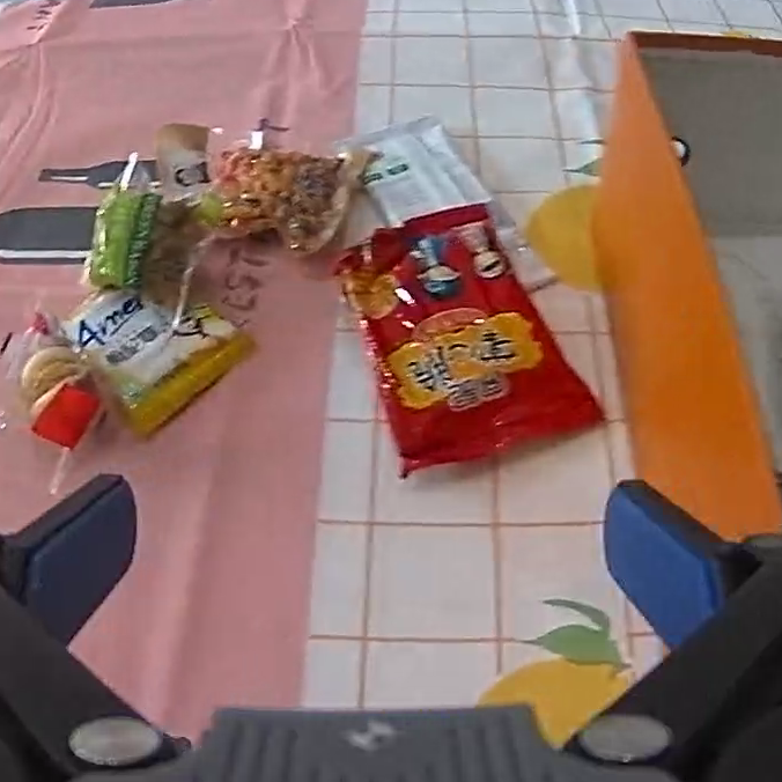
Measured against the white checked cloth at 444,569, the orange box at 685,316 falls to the right in the image.
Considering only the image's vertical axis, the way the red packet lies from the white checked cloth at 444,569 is up.
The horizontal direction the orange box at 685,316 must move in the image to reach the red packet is left.
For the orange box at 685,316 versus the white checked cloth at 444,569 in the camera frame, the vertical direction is up.
